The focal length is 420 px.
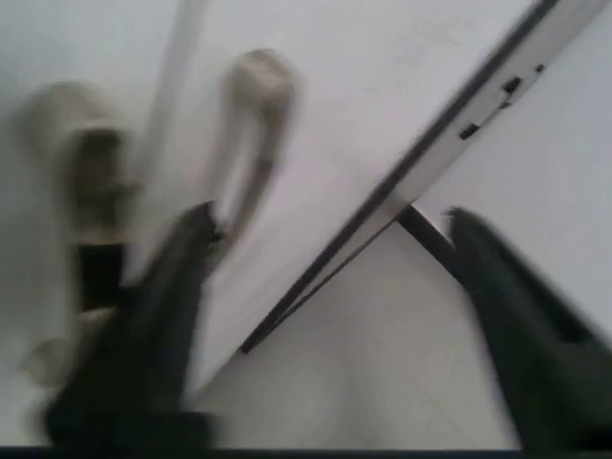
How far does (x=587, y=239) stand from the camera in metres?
0.958

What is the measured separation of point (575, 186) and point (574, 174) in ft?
0.098

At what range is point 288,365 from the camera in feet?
2.600

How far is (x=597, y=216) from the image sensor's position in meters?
0.933

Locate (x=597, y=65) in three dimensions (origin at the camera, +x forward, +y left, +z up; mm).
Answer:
(845, -589, 332)

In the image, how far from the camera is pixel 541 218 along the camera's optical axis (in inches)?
38.71

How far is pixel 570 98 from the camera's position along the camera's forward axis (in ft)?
2.889

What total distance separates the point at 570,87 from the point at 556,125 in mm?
80

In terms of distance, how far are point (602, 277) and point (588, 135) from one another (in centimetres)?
33.3

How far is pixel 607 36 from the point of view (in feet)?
2.663

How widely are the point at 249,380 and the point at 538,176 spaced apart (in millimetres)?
776

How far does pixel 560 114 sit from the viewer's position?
35.18 inches

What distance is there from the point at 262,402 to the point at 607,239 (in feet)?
2.742

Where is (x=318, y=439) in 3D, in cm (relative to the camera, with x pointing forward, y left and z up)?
(73.1, -2.0, -37.3)

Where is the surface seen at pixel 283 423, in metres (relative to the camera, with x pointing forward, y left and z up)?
(0.725, 0.041, -0.343)

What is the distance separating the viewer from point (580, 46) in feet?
2.763

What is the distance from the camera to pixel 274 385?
0.758 metres
